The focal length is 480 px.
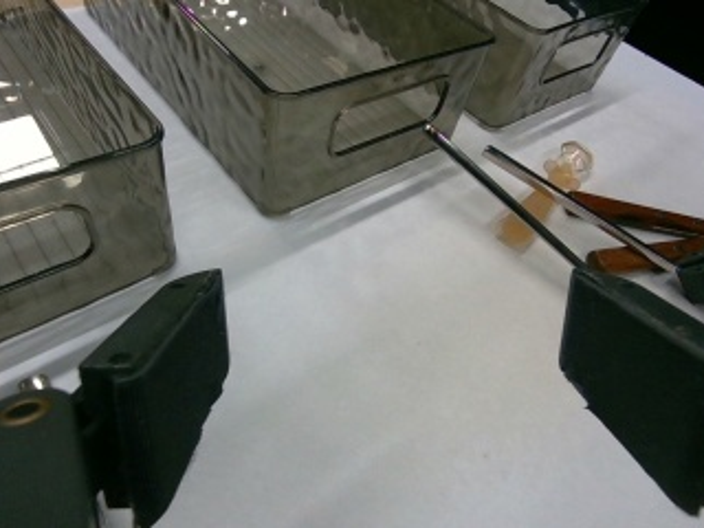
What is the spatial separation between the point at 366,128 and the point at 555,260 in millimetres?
148

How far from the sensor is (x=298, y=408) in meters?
0.198

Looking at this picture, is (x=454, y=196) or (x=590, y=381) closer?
(x=590, y=381)

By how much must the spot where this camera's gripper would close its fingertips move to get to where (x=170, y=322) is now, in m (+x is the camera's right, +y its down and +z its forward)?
(-0.040, 0.002, -0.037)

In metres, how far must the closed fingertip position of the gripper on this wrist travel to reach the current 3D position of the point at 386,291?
0.130

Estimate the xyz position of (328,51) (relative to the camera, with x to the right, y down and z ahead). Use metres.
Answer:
(-0.018, -0.168, 0.377)

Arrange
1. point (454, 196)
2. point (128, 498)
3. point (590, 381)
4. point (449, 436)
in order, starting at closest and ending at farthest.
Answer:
point (128, 498) → point (590, 381) → point (449, 436) → point (454, 196)

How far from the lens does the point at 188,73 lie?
260mm

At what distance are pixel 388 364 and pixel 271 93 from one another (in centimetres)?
12.9

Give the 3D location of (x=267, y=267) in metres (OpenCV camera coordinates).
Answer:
(-0.042, 0.002, 0.240)

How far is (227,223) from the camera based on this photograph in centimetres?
25.3

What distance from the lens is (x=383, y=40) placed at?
34.0cm

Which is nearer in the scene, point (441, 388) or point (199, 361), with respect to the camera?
point (199, 361)

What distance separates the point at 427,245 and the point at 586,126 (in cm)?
20.8

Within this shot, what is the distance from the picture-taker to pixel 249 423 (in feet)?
0.624

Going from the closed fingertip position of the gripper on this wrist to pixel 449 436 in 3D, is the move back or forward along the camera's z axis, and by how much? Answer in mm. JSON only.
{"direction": "forward", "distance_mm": 87}

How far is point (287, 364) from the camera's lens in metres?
0.209

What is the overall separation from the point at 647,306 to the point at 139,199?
171mm

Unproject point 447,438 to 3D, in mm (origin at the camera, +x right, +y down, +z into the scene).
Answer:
(40, 74, 200)

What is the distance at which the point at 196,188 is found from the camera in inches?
10.43

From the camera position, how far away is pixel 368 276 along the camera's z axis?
24.7 centimetres

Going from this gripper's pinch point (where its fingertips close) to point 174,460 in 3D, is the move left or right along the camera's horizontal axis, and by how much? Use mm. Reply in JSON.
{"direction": "left", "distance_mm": 38}

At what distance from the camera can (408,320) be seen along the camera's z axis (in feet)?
0.768

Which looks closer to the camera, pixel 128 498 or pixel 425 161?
pixel 128 498

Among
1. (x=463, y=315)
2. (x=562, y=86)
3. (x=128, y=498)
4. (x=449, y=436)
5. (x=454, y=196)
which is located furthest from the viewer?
(x=562, y=86)

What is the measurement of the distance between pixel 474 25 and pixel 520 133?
0.337 feet
